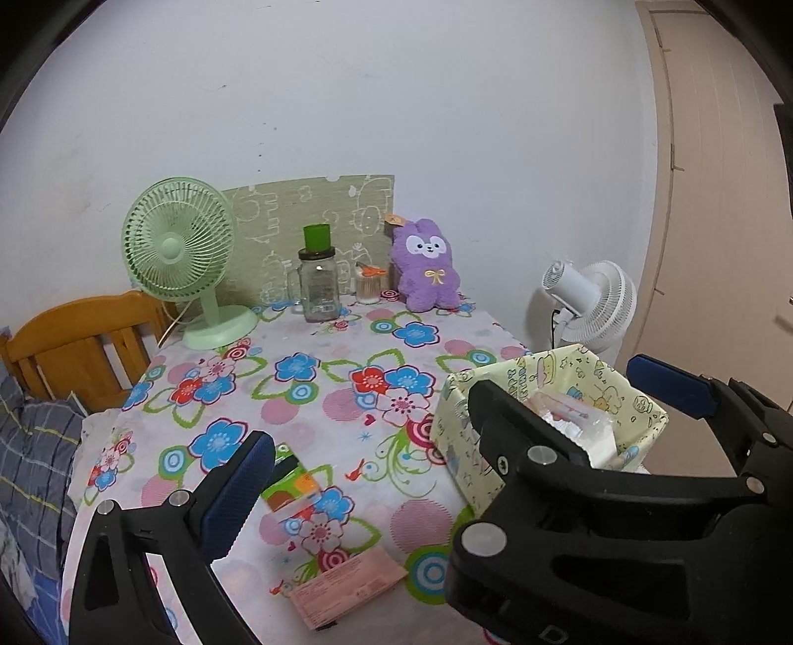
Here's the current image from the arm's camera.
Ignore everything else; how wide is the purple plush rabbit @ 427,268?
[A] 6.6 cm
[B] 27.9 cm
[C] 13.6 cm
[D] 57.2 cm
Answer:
C
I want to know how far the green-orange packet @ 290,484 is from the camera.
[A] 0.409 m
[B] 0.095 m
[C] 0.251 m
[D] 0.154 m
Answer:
C
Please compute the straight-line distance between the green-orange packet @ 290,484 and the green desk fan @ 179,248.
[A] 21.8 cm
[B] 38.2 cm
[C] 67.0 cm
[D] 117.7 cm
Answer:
B
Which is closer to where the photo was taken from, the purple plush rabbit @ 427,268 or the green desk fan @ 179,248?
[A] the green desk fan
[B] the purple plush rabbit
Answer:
A
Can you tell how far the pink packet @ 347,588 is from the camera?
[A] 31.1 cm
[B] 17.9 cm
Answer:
B
